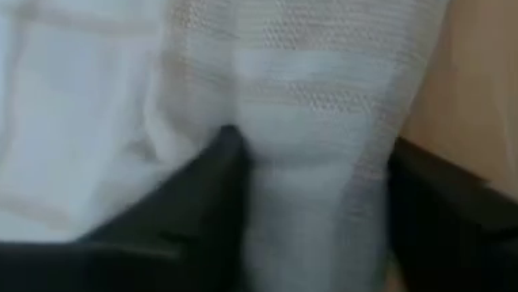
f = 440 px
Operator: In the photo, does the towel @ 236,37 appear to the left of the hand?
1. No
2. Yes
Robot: 2
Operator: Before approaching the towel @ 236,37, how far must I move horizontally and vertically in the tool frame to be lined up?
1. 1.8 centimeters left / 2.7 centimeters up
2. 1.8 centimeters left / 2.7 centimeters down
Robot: 1
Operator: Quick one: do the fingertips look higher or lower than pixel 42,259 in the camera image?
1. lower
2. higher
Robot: 2
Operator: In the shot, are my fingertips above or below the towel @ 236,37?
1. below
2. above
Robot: 1
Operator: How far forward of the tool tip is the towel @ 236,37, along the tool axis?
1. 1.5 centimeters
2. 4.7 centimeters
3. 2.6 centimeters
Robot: 1
